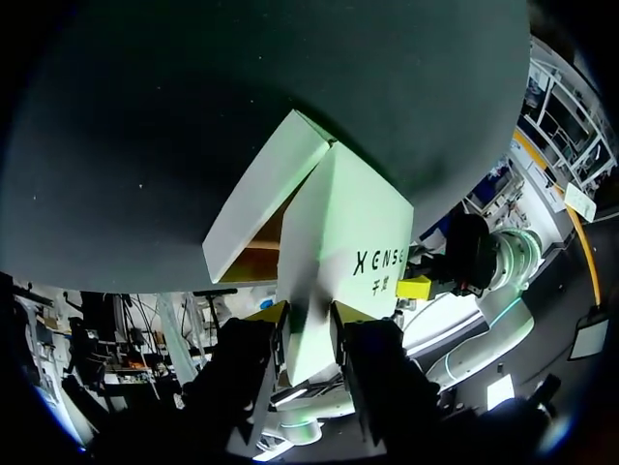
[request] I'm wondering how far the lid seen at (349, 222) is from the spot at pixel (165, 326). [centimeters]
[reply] 106.1
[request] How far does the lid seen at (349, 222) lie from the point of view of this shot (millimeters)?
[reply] 111
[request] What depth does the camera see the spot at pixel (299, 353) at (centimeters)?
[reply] 9.7
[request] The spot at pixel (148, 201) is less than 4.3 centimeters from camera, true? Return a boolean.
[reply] false
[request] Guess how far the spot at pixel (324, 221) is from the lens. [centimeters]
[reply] 9.4
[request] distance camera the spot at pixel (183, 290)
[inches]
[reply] 8.9
